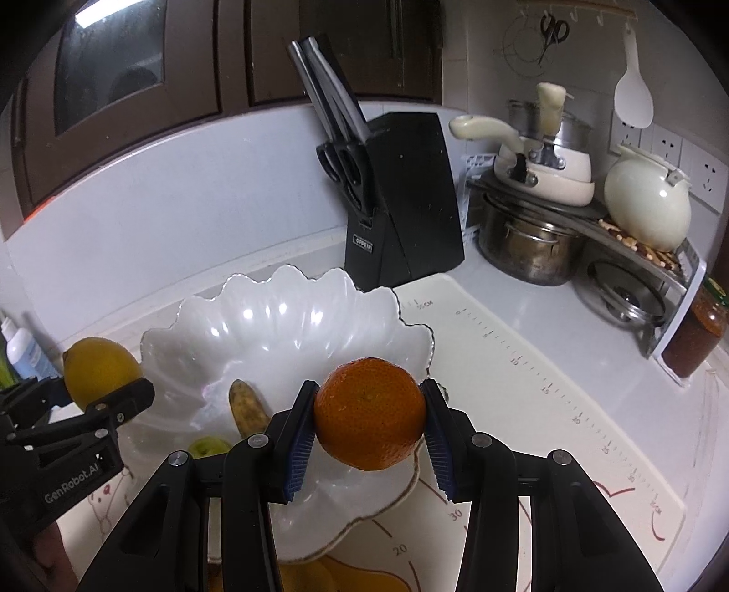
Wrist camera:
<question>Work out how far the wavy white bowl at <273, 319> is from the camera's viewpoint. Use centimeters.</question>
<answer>~29.4 centimeters</answer>
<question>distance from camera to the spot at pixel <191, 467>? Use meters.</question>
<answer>~0.060 meters</answer>
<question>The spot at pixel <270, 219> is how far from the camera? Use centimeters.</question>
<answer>~34.8 centimeters</answer>
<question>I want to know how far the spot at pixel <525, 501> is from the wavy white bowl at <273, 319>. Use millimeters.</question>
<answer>~297 millimeters</answer>
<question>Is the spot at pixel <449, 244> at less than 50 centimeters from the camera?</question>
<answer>Yes</answer>
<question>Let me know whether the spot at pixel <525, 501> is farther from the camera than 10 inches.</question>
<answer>No</answer>
